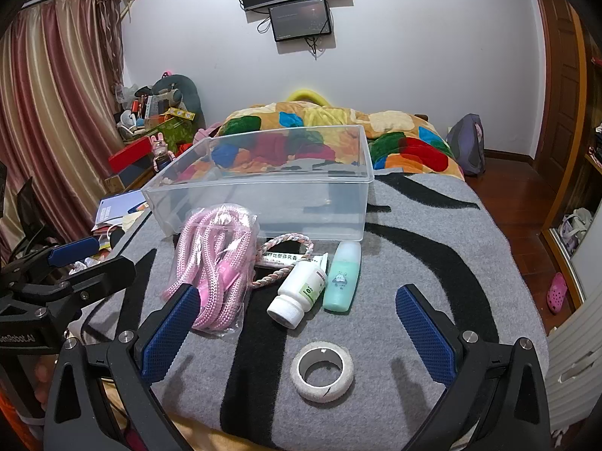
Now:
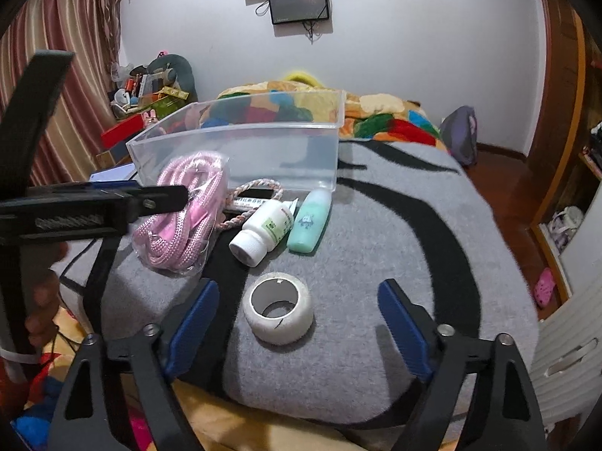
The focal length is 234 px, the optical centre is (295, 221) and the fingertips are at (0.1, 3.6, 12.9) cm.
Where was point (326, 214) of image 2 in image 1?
[357, 270]
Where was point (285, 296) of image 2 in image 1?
[325, 358]
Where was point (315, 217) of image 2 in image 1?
[348, 276]
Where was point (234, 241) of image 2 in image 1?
[272, 308]
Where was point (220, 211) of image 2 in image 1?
[251, 269]
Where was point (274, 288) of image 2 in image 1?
[318, 355]
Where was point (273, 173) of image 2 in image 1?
[297, 219]
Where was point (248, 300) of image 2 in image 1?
[295, 370]
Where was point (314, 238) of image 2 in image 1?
[348, 298]
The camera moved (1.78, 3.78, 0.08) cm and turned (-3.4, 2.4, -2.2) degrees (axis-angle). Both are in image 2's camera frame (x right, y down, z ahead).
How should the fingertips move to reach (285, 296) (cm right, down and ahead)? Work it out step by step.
In image 1: (325, 358)
Lens distortion: too large to triangulate
Depth ≈ 14.3 cm
Right of the camera ≈ -0.7 cm
Down from the camera ≈ 4.8 cm
From the fingertips = (right, down, depth) − fingertips = (-0.7, 4.8, 14.3) − (0.1, 3.6, 12.9) = (-0.8, 1.2, 1.4) cm
Would the fingertips close on that exact spot? maybe
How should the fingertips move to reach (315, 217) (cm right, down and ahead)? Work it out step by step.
In image 1: (348, 276)
Lens distortion: small
With the camera's turn undone = (348, 276) rotated by (3.4, -2.4, 2.2) degrees = (335, 263)
Shift in y = 263 − 217 = 46 px
Pixels from centre = 263 − 221 = 42 px
Depth = (focal length × move down − pixels from centre × move ahead) / shift = (234 × 3.78 − 42 × 0.08) / 46 = (884.52 − 3.36) / 46 = 881.16 / 46 = 19.2 cm
Right of the camera = (x − centre x) × depth / focal length = (315 − 295) × 19.2 / 234 = 1.6 cm
Down from the camera = (y − centre y) × depth / focal length = (217 − 221) × 19.2 / 234 = -0.3 cm
From the fingertips = (right, down, depth) − fingertips = (1.6, -0.3, 19.2) − (0.1, 3.6, 12.9) = (1.5, -3.9, 6.3) cm
Would the fingertips close on that exact spot? no
